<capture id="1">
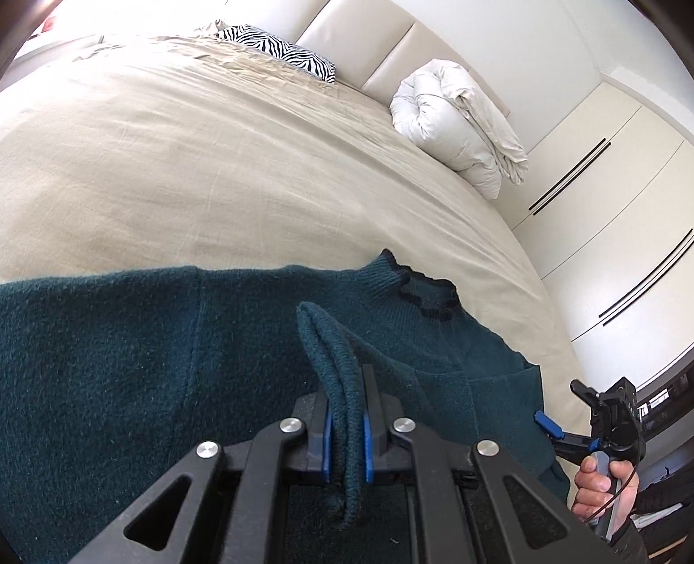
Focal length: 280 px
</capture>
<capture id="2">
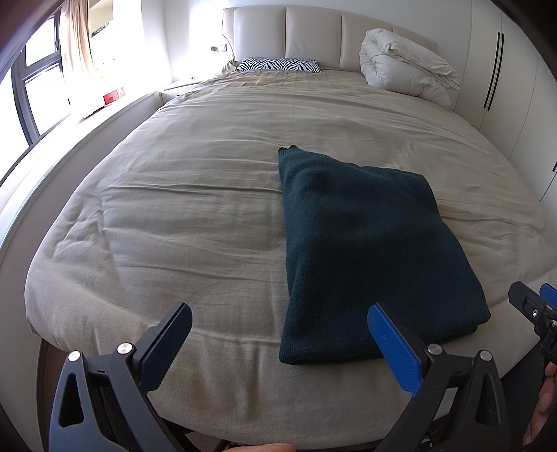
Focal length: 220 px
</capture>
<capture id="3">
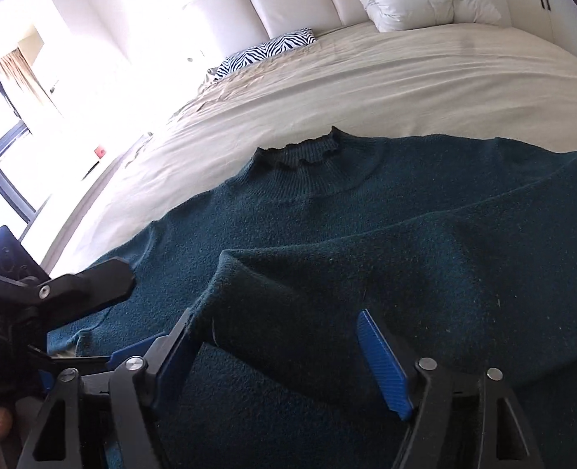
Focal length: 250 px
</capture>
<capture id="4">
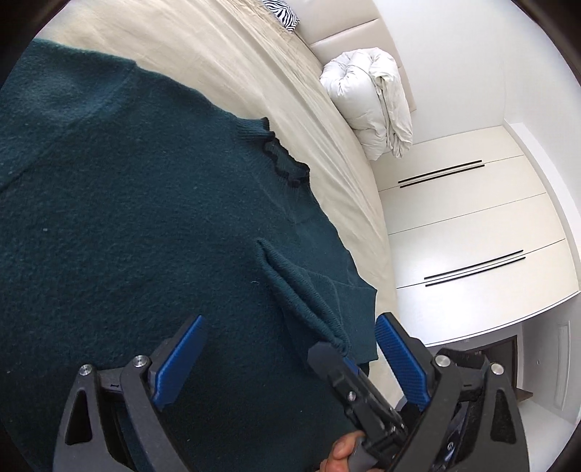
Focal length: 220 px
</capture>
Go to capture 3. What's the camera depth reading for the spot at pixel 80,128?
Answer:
1565 millimeters
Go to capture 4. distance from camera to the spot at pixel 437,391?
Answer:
50 millimeters
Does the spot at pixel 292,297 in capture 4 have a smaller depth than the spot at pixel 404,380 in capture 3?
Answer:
Nope
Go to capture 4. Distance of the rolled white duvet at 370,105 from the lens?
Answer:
882 millimeters
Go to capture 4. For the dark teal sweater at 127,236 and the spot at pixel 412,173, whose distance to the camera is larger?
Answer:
The spot at pixel 412,173
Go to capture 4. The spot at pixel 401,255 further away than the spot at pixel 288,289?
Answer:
Yep
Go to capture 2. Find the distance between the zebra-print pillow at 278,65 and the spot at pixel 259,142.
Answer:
1255 millimeters
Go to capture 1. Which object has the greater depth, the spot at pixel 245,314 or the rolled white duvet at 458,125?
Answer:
The rolled white duvet at 458,125
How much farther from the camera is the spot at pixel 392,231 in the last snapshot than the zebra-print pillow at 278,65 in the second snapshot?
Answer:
544 millimeters
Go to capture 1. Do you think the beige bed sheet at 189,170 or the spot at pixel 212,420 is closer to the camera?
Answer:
The spot at pixel 212,420
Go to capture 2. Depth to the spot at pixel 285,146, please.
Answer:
392 millimeters
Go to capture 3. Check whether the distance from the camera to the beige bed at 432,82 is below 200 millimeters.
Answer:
Nope
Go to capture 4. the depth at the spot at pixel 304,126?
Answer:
412 millimeters
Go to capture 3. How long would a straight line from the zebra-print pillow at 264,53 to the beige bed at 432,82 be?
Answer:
1161 millimeters
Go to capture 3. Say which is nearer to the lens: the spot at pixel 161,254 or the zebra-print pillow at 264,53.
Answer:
The spot at pixel 161,254
